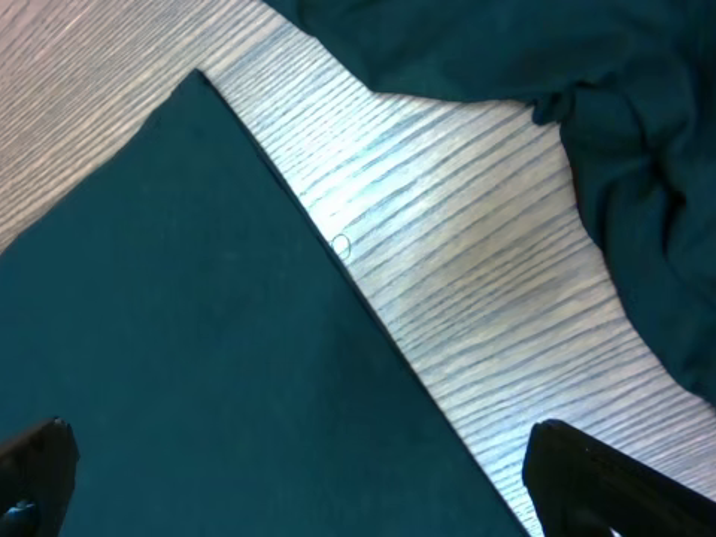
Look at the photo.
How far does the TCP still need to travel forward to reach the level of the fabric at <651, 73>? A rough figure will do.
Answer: 7 in
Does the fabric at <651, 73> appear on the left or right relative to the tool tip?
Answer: right
